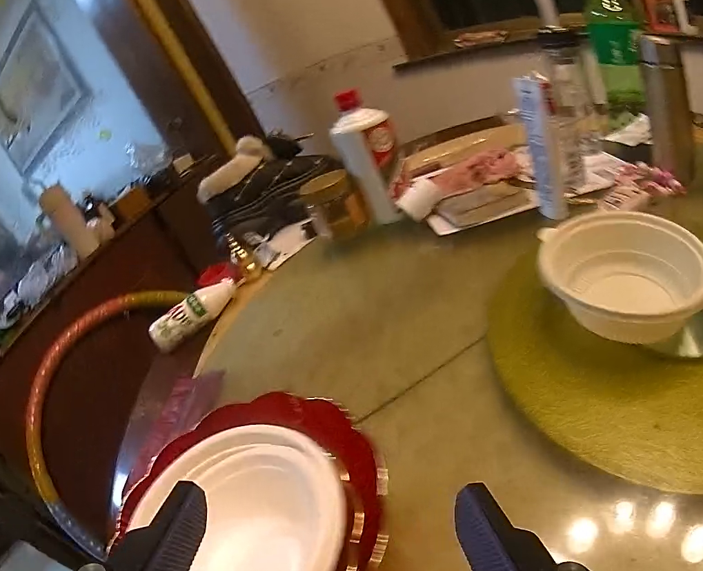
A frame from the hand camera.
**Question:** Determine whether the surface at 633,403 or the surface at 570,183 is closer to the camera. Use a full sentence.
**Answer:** Weighing the surface at 633,403 against the surface at 570,183 for camera distance, the nearer is the surface at 633,403.

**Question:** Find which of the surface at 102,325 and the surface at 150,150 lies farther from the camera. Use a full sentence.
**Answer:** Checking the surface at 102,325 against the surface at 150,150, the farther from the camera turns out to be the surface at 150,150.

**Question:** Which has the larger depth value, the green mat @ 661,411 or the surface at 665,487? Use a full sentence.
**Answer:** Comparing how far the green mat @ 661,411 and the surface at 665,487 are from the camera, the farther is the green mat @ 661,411.

